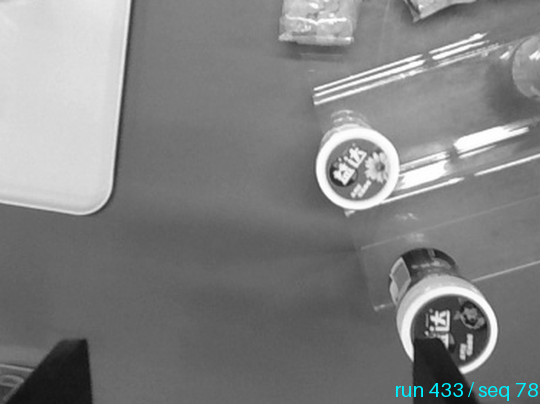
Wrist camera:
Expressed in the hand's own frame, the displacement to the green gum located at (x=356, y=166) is 5.2 centimeters right, 1.8 centimeters up and 21.4 centimeters forward.
